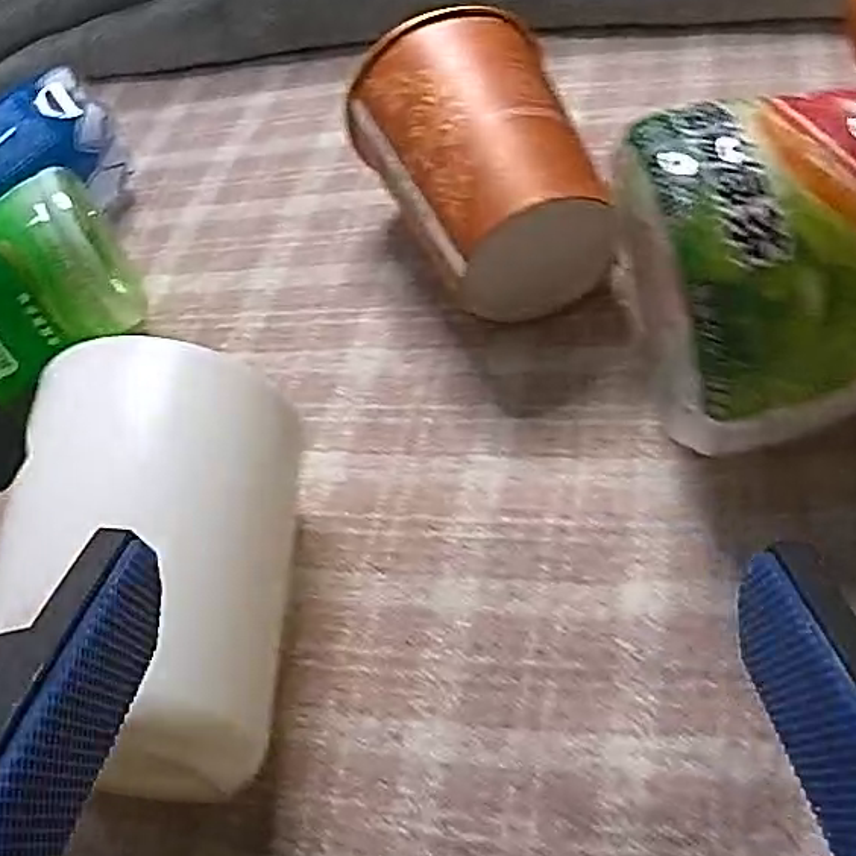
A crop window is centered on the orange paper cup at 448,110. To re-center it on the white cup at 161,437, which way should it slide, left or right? left
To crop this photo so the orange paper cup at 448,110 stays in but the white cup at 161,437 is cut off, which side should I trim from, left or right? left
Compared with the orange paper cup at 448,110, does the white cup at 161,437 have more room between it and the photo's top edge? yes
